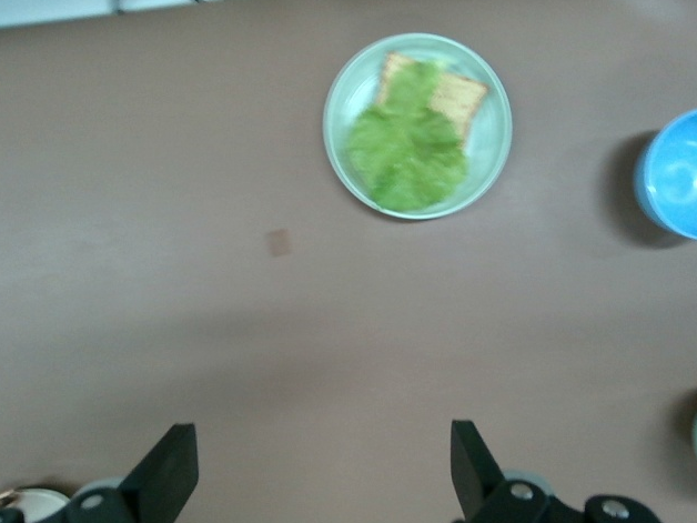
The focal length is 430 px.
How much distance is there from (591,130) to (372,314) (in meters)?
0.325

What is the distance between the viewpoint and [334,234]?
1.619ft

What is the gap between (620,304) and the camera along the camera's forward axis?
48.6 centimetres

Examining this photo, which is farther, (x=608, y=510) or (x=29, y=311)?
(x=29, y=311)

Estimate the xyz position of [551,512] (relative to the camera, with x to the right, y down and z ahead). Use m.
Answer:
(0.047, 0.058, 0.097)

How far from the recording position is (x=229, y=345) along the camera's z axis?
49.9 cm

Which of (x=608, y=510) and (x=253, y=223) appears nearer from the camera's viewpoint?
(x=608, y=510)

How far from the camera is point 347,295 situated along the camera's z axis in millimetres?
495

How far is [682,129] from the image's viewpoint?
0.451 metres

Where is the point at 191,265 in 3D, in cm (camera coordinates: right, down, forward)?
(-18.1, 0.5, 49.8)

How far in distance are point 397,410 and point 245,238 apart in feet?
0.871

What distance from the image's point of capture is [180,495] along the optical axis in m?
0.134

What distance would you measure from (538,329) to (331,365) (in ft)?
0.796

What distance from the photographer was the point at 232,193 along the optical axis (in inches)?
19.50

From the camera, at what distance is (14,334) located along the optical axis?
0.505 metres

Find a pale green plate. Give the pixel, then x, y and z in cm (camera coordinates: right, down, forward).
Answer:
(350,97), at (0.2, -18.3, 48.1)

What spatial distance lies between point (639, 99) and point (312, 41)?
37.6cm
